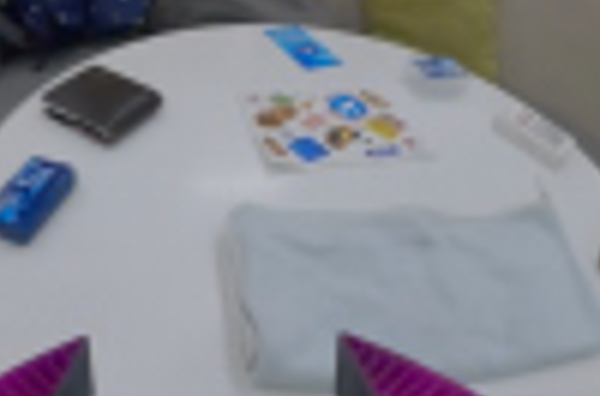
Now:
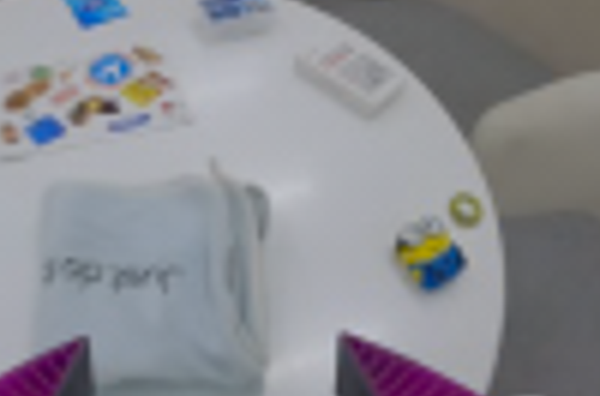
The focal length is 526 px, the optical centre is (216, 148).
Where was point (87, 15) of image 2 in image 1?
[304, 58]
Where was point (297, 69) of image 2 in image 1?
[494, 125]
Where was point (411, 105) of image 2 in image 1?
[578, 163]
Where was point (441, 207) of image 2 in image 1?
out of view
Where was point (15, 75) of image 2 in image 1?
[256, 97]
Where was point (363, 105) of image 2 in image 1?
[550, 158]
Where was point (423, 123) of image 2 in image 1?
[589, 176]
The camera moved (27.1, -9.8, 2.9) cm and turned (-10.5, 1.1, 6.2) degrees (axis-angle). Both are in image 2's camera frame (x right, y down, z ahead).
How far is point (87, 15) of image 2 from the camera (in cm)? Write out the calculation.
Match in image 1: (304, 58)
Lens distortion: too large to triangulate
Depth by eye: about 70.1 cm
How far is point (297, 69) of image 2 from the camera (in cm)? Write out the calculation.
Match in image 1: (494, 125)
Lens distortion: too large to triangulate
Depth by eye: about 62.3 cm
